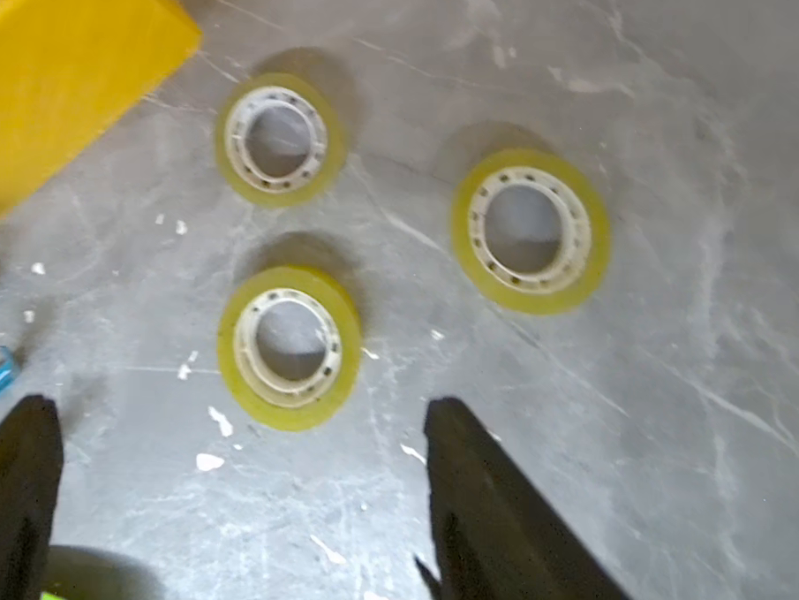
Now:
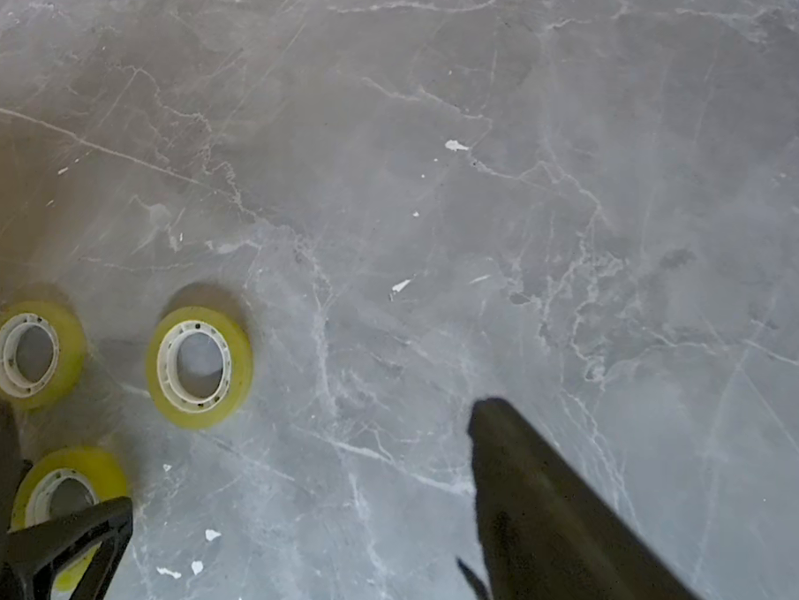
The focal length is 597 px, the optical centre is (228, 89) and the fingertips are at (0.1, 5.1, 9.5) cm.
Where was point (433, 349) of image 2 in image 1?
out of view
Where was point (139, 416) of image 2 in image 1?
[406, 261]
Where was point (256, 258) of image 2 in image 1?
[629, 112]
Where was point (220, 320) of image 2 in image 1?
[580, 184]
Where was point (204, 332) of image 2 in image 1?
[540, 190]
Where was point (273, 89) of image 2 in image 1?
out of view
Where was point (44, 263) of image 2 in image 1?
[299, 32]
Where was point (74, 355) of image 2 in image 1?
[333, 160]
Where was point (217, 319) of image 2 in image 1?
[576, 181]
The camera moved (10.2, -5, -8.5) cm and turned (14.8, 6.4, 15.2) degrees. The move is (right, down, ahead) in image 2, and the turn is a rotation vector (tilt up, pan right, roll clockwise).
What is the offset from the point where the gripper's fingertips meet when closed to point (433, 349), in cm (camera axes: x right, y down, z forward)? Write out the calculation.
Same point in image 1: out of view, so can't triangulate
Depth ≈ 26.2 cm
Right of the camera ≈ 8.9 cm
Down from the camera ≈ 10.6 cm
From the fingertips = (right, down, depth) - fingertips = (8.9, 10.6, 26.2) - (0.1, 5.1, 9.5) = (8.8, 5.5, 16.7) cm
Between the fingers? no
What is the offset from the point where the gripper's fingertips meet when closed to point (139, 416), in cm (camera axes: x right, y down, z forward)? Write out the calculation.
Same point in image 1: (406, 261)
Lens distortion: small
With the camera's turn undone = (406, 261) rotated by (-14.8, -6.4, -15.2) degrees = (413, 384)
Parallax in x = 413 - 139 = 274 px
Pixels from centre = 413 - 228 = 185 px
Depth = (focal length × move right - pixels from centre × move ahead) / parallax = (597 × 10.2 - 185 × (-8.5)) / 274 = (6089.4 - (-1572.5)) / 274 = 7661.9 / 274 = 28.0 cm
Right of the camera ≈ -4.2 cm
Down from the camera ≈ 14.3 cm
From the fingertips = (right, down, depth) - fingertips = (-4.2, 14.3, 28.0) - (0.1, 5.1, 9.5) = (-4.3, 9.2, 18.5) cm
Between the fingers? no
